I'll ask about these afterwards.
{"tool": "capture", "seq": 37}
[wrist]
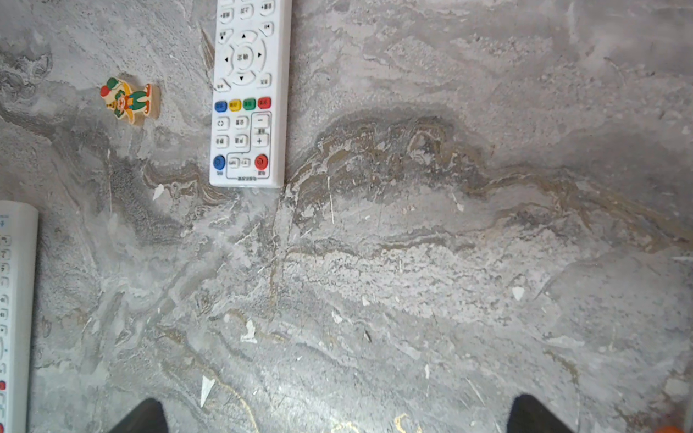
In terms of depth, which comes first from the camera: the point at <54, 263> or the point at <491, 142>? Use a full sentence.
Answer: Depth-wise, of the point at <54, 263> and the point at <491, 142>, the nearer is the point at <491, 142>.
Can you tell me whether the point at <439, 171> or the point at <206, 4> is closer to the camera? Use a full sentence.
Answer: Looking at the point at <439, 171> and the point at <206, 4>, the camera sits closer to the point at <439, 171>.
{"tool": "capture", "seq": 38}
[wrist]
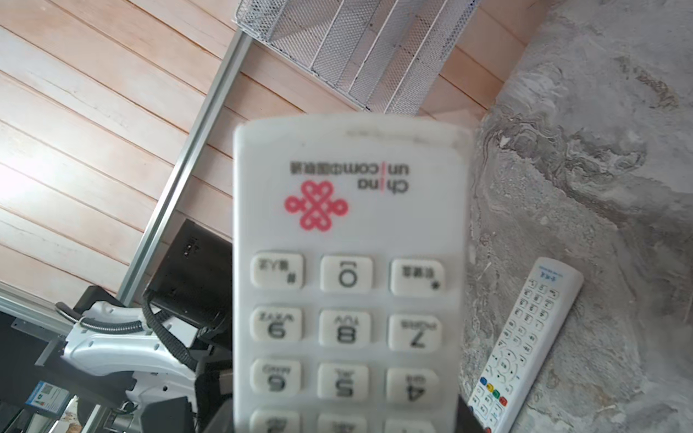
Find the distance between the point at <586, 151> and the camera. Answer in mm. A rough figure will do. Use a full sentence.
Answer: From where the picture was taken, the point at <586, 151> is about 427 mm away.
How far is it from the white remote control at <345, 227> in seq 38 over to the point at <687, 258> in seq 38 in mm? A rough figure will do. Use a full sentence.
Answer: The straight-line distance between the white remote control at <345, 227> in seq 38 and the point at <687, 258> in seq 38 is 347 mm.
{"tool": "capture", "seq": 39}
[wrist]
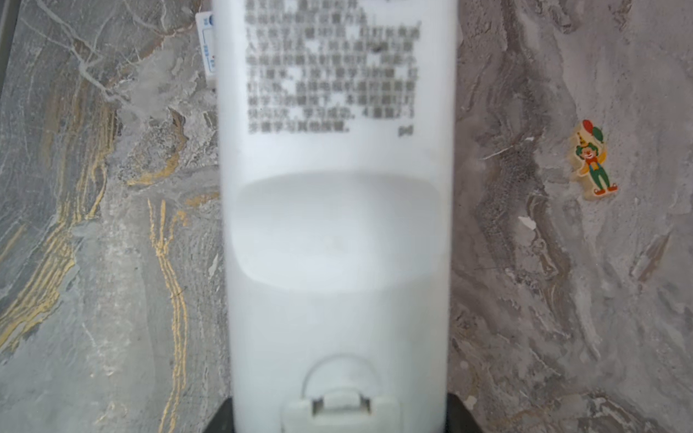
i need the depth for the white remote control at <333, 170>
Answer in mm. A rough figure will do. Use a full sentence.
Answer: Seen from the camera, the white remote control at <333, 170> lies at a depth of 70 mm.
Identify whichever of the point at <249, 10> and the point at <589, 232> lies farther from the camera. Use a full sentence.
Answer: In terms of distance to the camera, between the point at <249, 10> and the point at <589, 232> the larger belongs to the point at <589, 232>.
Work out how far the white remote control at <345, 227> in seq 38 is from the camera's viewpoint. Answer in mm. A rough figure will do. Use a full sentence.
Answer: The camera is separated from the white remote control at <345, 227> in seq 38 by 74 mm.
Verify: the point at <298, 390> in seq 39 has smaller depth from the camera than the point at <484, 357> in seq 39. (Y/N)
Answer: Y.
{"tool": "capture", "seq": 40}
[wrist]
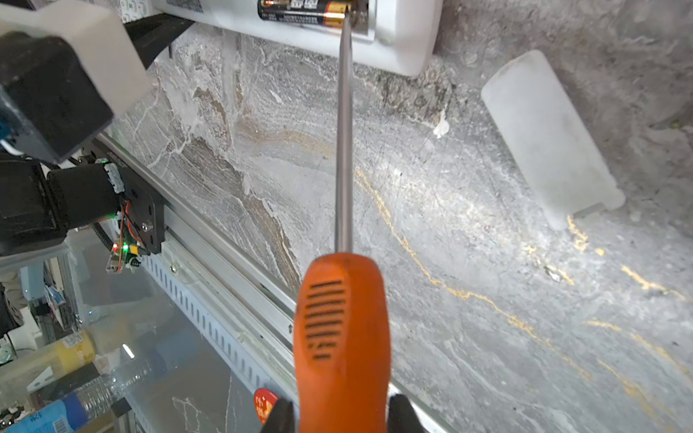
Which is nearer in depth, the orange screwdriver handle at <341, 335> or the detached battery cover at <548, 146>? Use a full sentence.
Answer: Between the orange screwdriver handle at <341, 335> and the detached battery cover at <548, 146>, the lens is nearest to the orange screwdriver handle.
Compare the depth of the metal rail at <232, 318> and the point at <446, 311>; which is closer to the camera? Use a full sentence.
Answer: Depth-wise, of the metal rail at <232, 318> and the point at <446, 311>, the nearer is the point at <446, 311>.
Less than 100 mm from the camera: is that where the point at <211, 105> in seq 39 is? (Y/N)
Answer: N.
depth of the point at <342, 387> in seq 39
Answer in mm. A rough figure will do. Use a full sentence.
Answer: From where the picture was taken, the point at <342, 387> in seq 39 is about 74 mm away.
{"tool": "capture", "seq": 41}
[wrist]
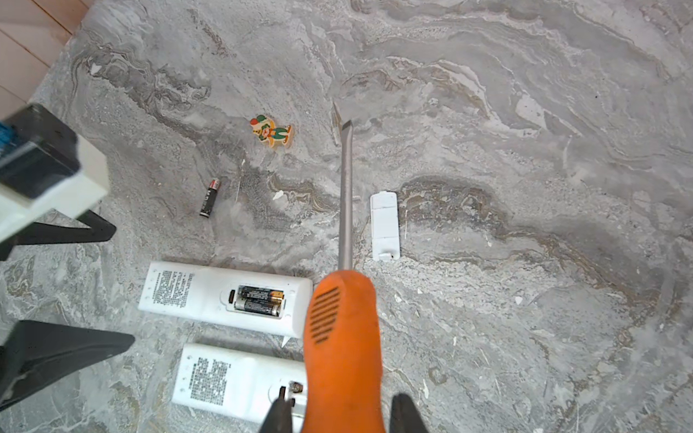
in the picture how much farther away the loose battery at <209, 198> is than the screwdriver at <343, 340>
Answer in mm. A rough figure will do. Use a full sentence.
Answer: The depth of the loose battery at <209, 198> exceeds that of the screwdriver at <343, 340> by 308 mm.
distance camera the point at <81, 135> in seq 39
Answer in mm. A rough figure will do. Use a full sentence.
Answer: In camera coordinates, the point at <81, 135> in seq 39 has a depth of 214 mm.
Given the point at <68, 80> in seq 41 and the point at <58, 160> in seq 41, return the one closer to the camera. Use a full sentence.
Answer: Of the two, the point at <68, 80> in seq 41 and the point at <58, 160> in seq 41, the one nearest the camera is the point at <58, 160> in seq 41.
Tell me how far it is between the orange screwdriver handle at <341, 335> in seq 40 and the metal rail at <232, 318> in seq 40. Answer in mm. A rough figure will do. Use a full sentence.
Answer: A string stretched from the orange screwdriver handle at <341, 335> in seq 40 to the metal rail at <232, 318> in seq 40 would measure 286 mm.
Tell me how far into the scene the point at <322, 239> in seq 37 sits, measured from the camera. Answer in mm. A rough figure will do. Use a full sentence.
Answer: From where the picture was taken, the point at <322, 239> in seq 37 is about 217 mm away.
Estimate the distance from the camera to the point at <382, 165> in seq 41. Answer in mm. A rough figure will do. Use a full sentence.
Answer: The range from the camera to the point at <382, 165> in seq 41 is 365 mm.
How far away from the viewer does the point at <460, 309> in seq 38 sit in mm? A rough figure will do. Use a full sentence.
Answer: Seen from the camera, the point at <460, 309> in seq 38 lies at a depth of 75 mm.
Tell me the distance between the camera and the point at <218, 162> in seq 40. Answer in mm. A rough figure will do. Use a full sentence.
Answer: The distance between the lens and the point at <218, 162> in seq 40 is 290 mm.
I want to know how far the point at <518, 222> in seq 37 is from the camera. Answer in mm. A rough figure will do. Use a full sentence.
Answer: Judging by eye, the point at <518, 222> in seq 37 is 181 mm from the camera.
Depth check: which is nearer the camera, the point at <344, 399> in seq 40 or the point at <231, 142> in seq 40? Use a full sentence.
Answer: The nearer to the camera, of the point at <344, 399> in seq 40 and the point at <231, 142> in seq 40, is the point at <344, 399> in seq 40.
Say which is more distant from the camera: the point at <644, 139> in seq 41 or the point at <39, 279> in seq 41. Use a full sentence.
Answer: In terms of distance to the camera, between the point at <644, 139> in seq 41 and the point at <39, 279> in seq 41 the larger belongs to the point at <39, 279> in seq 41.
